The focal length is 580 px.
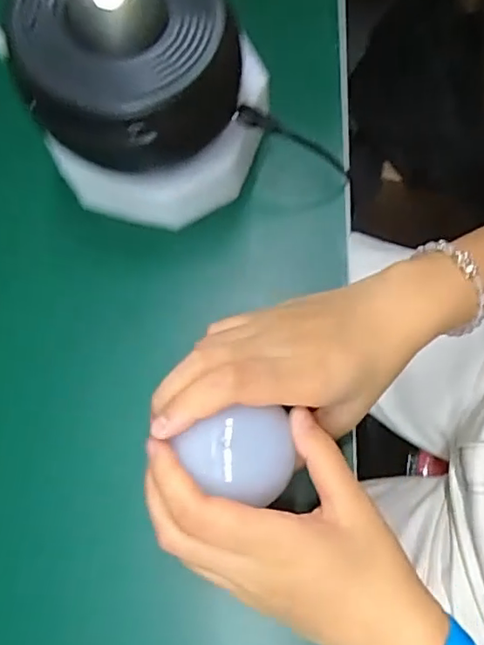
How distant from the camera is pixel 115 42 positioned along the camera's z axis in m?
0.27

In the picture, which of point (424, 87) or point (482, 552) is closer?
point (482, 552)

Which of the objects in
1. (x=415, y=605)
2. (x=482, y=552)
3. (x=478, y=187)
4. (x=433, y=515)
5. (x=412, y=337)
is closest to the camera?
(x=415, y=605)

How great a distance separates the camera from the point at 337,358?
263 mm

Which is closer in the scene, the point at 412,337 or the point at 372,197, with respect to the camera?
the point at 412,337

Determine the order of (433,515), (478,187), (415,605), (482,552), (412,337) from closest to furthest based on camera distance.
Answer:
1. (415,605)
2. (412,337)
3. (482,552)
4. (433,515)
5. (478,187)

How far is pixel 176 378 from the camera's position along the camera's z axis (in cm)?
25.5

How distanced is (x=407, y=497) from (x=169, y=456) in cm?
32.3

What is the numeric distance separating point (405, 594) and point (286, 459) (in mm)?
79

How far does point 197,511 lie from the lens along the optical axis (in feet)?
0.75

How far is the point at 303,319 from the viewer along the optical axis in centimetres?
28.1

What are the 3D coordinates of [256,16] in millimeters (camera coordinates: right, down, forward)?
(14, -229, 459)

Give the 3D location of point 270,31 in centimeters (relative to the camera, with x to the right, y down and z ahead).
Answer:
(2.6, -22.6, 47.5)

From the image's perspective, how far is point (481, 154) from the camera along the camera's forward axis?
2.137 feet

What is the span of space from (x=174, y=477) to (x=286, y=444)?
5.5cm

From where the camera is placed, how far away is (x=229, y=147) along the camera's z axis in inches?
12.59

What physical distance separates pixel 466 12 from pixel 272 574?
2.291 feet

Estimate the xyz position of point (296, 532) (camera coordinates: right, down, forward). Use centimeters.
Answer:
(2.4, 8.9, 23.4)

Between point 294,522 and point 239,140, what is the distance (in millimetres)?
201

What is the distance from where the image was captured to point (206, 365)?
0.25m

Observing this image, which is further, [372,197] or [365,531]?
[372,197]

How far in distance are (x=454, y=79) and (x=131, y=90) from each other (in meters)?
0.52

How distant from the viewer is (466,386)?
49.5cm
